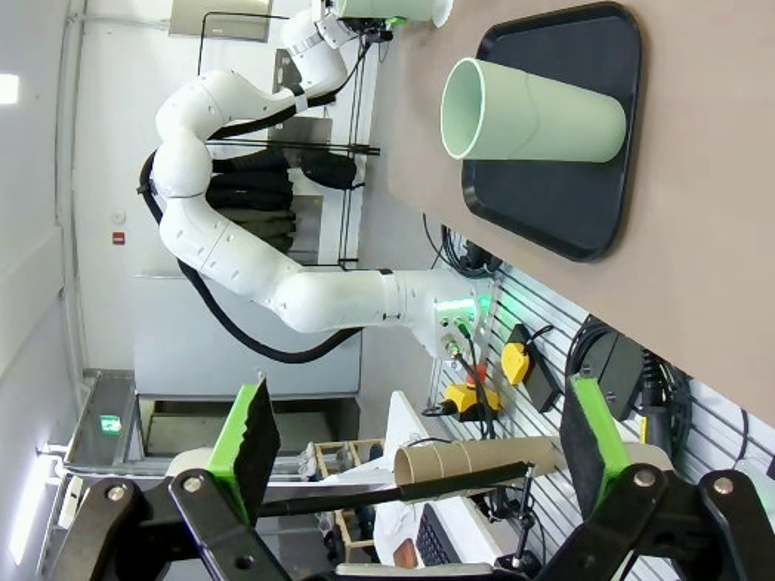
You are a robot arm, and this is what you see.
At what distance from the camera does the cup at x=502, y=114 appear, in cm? 42
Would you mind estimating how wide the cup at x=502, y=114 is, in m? 0.07
